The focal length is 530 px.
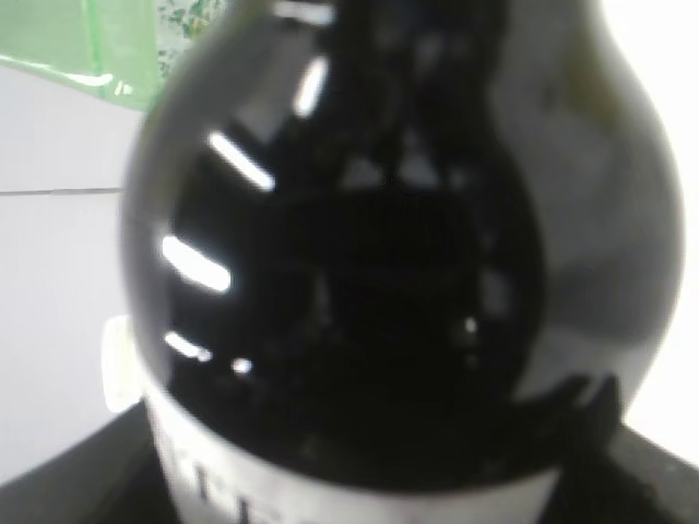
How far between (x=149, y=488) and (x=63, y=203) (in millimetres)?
351

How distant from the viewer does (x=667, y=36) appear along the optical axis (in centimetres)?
14.6

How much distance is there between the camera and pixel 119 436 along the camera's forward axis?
0.270ft

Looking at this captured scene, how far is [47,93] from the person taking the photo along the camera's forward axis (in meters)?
0.351

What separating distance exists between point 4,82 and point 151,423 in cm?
34.5

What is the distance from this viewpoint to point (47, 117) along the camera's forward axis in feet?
1.156

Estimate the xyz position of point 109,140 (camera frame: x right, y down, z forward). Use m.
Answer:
(-0.164, -0.072, 0.365)

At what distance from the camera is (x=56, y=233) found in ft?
1.261

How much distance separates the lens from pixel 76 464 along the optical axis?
0.245 feet

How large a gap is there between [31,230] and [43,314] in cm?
6.8

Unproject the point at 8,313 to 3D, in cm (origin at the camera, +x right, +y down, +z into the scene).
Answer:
(-25.8, 5.1, 40.6)

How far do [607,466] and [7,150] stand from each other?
0.394m

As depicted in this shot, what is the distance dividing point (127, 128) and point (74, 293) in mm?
134

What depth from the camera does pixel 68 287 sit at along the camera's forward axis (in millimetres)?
402

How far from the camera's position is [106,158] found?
36.9 cm

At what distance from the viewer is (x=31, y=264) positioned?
15.46 inches

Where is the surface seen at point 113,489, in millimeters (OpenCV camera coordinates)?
(-30, 31, 69)
